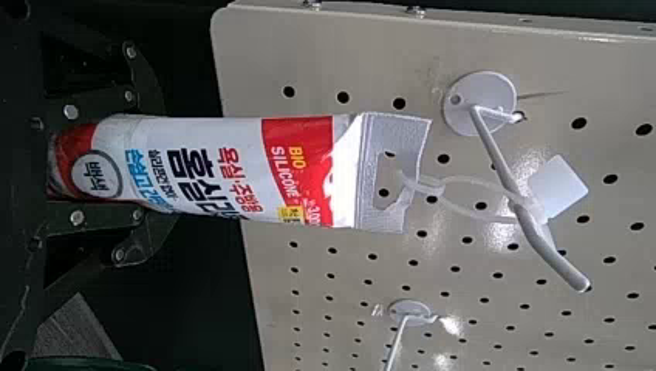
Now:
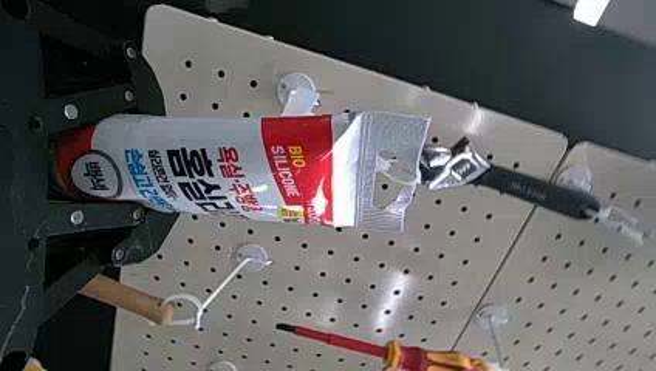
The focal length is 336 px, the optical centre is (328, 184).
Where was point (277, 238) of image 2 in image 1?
[445, 294]
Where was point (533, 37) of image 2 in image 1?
out of view
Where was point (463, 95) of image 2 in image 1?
out of view
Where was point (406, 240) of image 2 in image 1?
out of view
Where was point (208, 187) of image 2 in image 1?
on the gripper
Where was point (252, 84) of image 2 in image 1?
[398, 104]
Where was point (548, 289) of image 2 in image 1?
out of view
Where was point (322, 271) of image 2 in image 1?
[510, 325]
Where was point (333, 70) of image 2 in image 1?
[559, 51]
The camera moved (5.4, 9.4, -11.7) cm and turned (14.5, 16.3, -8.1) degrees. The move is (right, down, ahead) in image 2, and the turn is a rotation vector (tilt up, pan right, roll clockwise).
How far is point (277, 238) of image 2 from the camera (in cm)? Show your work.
In image 1: (445, 294)
Lens distortion: small
With the camera's turn undone = (445, 294) rotated by (-14.5, -16.3, 8.1) degrees = (329, 401)
Parallax in y = 401 - 238 = 163 px
Pixels from centre = 401 - 184 = 217 px
Depth = (focal length * move down - pixels from centre * move ahead) / parallax = (336 * 9.4 - 217 * (-11.7)) / 163 = (3158.4 - (-2538.9)) / 163 = 5697.3 / 163 = 35.0 cm
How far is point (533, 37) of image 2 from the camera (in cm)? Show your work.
In image 1: out of view, so can't triangulate
Depth ≈ 29.8 cm
